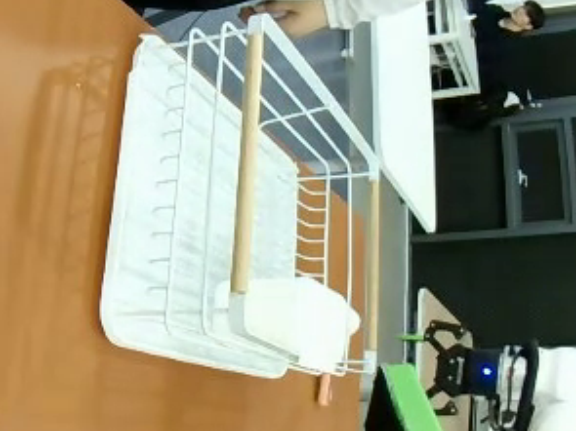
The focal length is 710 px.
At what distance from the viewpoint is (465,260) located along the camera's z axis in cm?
470.2

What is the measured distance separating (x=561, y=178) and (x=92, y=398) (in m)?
4.459

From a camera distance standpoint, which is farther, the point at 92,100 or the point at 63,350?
the point at 92,100

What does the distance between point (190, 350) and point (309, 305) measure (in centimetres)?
14.8

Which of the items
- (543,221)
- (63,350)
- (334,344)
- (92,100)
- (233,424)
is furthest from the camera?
(543,221)

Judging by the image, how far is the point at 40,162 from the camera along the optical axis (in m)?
0.548

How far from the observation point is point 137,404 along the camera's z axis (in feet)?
2.129

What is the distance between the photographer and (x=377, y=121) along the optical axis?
140.5cm

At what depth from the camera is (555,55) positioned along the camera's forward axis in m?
4.746

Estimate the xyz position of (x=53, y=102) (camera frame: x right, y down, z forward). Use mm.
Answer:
(-195, -96, 567)

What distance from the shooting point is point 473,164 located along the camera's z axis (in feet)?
15.904

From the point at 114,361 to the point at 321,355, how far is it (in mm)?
212

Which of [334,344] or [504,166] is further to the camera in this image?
[504,166]

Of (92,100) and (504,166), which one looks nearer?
(92,100)

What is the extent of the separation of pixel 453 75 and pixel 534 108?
34.26 inches

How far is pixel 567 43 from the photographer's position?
472.0cm

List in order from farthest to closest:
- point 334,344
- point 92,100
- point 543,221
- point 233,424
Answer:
1. point 543,221
2. point 233,424
3. point 334,344
4. point 92,100

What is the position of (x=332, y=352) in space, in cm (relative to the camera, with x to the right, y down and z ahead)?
(4.9, 14.2, 73.1)

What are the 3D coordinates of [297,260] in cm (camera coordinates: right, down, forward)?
(1.5, 6.6, 104.8)

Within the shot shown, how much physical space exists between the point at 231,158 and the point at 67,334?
1.197ft

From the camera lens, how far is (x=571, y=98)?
462.7 centimetres

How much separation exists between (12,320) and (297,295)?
0.279 meters

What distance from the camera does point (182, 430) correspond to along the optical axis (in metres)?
0.724
